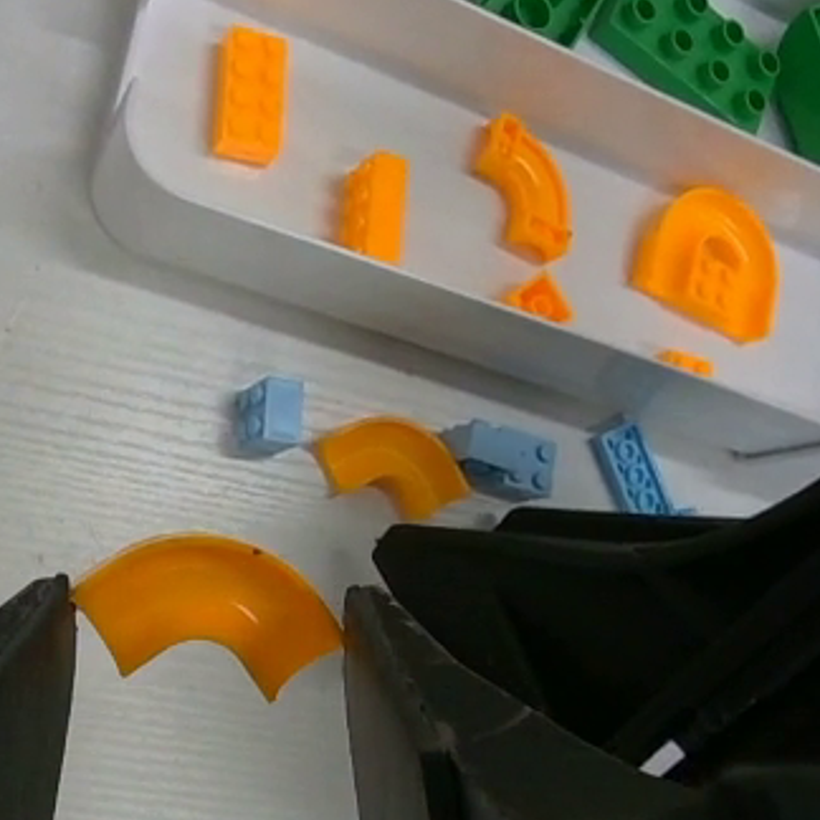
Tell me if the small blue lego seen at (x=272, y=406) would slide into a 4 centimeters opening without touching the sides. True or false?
true
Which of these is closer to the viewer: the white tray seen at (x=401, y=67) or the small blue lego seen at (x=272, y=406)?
small blue lego
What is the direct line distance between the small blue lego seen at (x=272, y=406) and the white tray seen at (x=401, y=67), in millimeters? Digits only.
112
